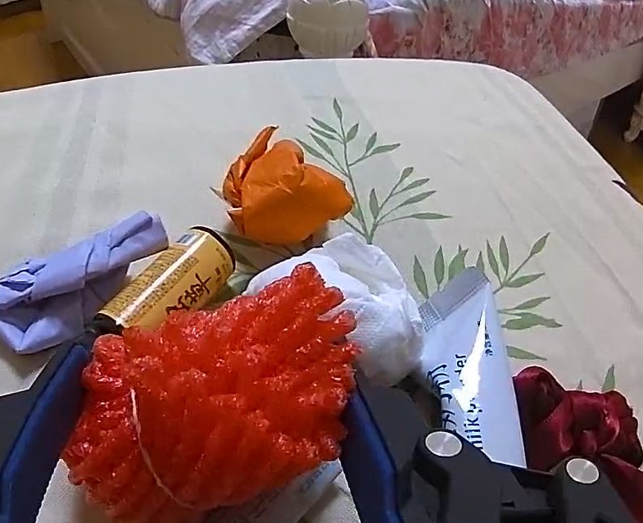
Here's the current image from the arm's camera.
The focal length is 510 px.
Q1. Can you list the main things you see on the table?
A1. Red netting, yellow cylinder, white tube, crumpled white tissue, orange, lavender and dark red wads

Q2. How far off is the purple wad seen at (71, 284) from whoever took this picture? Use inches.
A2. 6.1

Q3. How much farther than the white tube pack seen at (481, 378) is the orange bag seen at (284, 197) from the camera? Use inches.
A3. 1.4

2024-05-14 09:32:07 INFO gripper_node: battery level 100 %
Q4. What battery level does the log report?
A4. 100 %

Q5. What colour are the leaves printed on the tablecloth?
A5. The printed leaves are green.

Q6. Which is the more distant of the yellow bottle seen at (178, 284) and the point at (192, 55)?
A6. point at (192, 55)

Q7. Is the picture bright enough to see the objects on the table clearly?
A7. Yes, it's well lit

